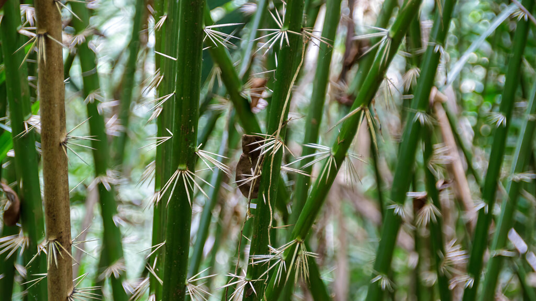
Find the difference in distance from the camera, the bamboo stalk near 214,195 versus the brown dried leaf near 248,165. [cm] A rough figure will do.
That's about 27 cm.
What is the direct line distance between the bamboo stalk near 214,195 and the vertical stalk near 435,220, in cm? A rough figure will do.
About 32 cm apart.
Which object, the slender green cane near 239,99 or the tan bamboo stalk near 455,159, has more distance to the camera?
The tan bamboo stalk lies farther out.
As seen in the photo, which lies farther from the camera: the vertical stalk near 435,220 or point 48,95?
The vertical stalk near 435,220 is further.
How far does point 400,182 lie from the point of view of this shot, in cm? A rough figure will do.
Close to 77 cm.
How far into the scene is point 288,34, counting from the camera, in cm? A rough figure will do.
Maybe 59 cm.
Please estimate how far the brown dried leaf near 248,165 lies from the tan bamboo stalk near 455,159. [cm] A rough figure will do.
~56 cm
